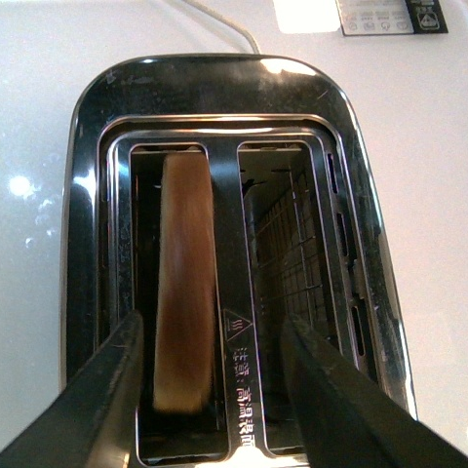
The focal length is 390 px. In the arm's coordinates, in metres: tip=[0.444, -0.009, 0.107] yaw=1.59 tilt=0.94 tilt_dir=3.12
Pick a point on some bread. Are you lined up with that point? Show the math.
Bread: pixel (184, 283)
Spot straight below the gripper: (192, 352)
Gap right in the image ~ -0.003 m
Gap up in the image ~ 0.026 m
Image right, in the arm's axes = (cos(yaw), sin(yaw)) = (cos(1.59), sin(1.59)) = (-0.019, 1.000)
Image up, in the arm's axes = (-sin(yaw), cos(yaw)) = (-1.000, -0.019)
Move = gap right * image right + gap up * image up = -0.003 * (-0.019, 1.000) + 0.026 * (-1.000, -0.019) = (-0.026, -0.003) m
New position = tip + move = (0.444, -0.009) + (-0.026, -0.003) = (0.418, -0.012) m
Distance to move = sqrt((-0.026)**2 + (-0.003)**2) = 0.026 m
Lined up (within 0.02 m)? 0.026 >= 0.02, so no
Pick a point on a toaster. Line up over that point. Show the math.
Toaster: pixel (93, 136)
Spot straight below the gripper: (192, 352)
Gap right in the image ~ -0.049 m
Gap up in the image ~ 0.101 m
Image right, in the arm's axes = (cos(yaw), sin(yaw)) = (cos(1.59), sin(1.59)) = (-0.019, 1.000)
Image up, in the arm's axes = (-sin(yaw), cos(yaw)) = (-1.000, -0.019)
Move = gap right * image right + gap up * image up = -0.049 * (-0.019, 1.000) + 0.101 * (-1.000, -0.019) = (-0.100, -0.051) m
New position = tip + move = (0.444, -0.009) + (-0.100, -0.051) = (0.344, -0.060) m
Distance to move = sqrt((-0.100)**2 + (-0.051)**2) = 0.112 m
Lined up to begin with (within 0.02 m)? 0.112 >= 0.02, so no
